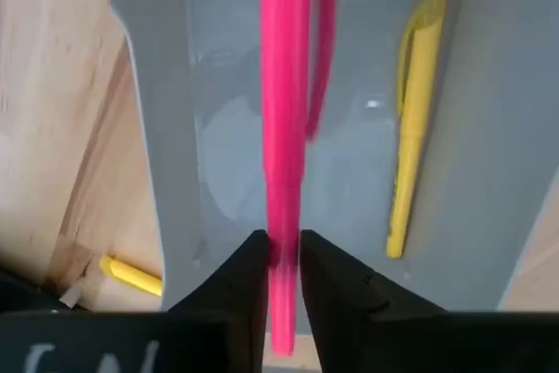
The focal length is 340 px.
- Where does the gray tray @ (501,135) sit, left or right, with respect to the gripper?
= right
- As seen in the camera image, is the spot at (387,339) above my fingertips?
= no
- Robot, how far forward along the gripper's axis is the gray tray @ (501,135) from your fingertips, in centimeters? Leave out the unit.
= 7.6
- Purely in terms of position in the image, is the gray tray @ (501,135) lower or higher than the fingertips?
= higher
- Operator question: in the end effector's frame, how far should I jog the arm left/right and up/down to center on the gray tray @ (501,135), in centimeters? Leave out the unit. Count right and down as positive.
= 11.8, -2.3
